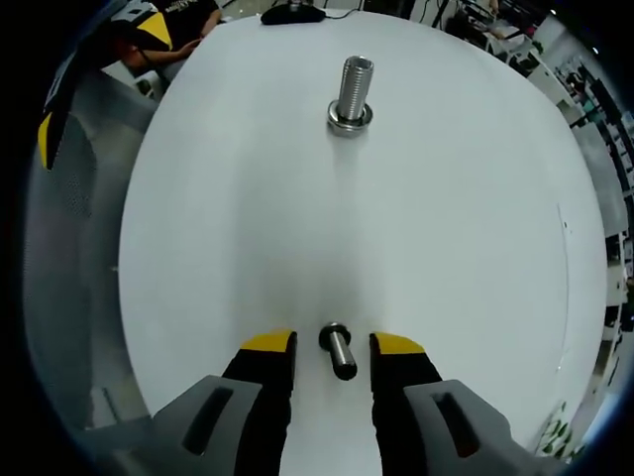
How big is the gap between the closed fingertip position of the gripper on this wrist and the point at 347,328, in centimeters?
1.3

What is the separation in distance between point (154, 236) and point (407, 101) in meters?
0.270

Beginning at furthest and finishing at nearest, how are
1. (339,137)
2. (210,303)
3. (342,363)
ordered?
(339,137), (210,303), (342,363)

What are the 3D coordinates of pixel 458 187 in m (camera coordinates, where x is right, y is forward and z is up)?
(0.116, 0.152, 0.048)

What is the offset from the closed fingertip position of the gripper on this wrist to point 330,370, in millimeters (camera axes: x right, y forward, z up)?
(0, 0, -26)

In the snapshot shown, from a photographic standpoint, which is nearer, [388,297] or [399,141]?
[388,297]

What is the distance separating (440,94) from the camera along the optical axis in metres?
0.174

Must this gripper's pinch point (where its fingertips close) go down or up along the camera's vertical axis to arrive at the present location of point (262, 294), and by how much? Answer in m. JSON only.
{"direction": "up", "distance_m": 0.028}

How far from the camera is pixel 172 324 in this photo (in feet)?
0.410

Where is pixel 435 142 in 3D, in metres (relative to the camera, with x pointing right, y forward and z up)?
(0.102, 0.159, 0.093)

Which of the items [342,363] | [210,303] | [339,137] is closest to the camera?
[342,363]

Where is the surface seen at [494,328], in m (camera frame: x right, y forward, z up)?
(0.155, 0.133, -0.079)

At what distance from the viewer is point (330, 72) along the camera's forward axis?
0.171 m

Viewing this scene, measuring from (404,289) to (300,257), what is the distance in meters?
0.075

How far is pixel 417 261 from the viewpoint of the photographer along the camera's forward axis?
0.461 ft

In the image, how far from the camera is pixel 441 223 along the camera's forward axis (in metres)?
0.146

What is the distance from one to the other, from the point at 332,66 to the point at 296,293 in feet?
0.763

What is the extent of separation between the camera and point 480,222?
5.84 inches

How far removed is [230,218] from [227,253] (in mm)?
25

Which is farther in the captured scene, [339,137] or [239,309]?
[339,137]

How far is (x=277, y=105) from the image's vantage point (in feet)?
0.524

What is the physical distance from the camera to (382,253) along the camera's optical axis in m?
0.140

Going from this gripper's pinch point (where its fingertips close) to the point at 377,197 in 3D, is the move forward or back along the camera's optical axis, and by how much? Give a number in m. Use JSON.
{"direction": "forward", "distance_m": 0.022}

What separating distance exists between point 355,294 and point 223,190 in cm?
12.2

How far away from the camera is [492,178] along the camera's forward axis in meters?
0.158

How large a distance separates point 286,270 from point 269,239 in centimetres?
2.4
